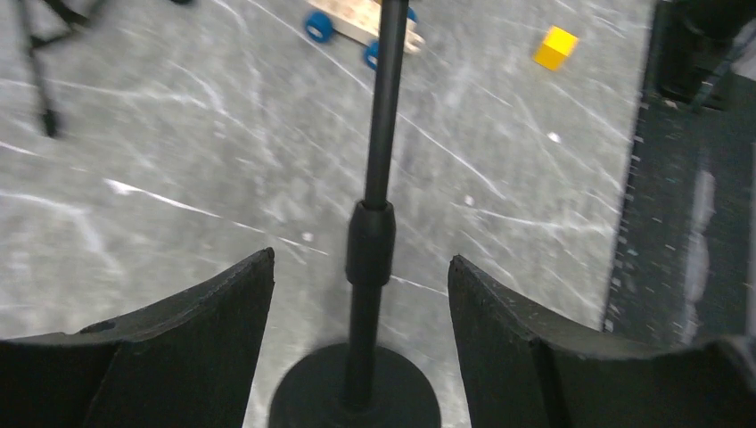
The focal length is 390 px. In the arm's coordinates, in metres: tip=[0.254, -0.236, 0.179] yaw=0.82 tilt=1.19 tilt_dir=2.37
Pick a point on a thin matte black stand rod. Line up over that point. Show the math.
Thin matte black stand rod: at (376, 209)
Spot straight below the gripper: (361, 273)
Offset right in the picture ≈ 0.007 m
Offset up in the picture ≈ 0.027 m
Picture right, in the arm's axes = (cos(yaw), sin(yaw)) = (cos(0.82), sin(0.82)) = (0.682, 0.731)
Picture up, in the arm's axes = (-sin(yaw), cos(yaw)) = (-0.731, 0.682)
Move = offset right × picture right + offset up × picture up = 0.007 × (0.682, 0.731) + 0.027 × (-0.731, 0.682) = (-0.015, 0.024) m
Goal = tip + move = (0.254, -0.236) + (-0.015, 0.024) = (0.239, -0.212) m
Length of the move = √((-0.015)² + 0.024²) = 0.028 m
Lined up to begin with (within 0.02 m)? 0.028 ≥ 0.02, so no
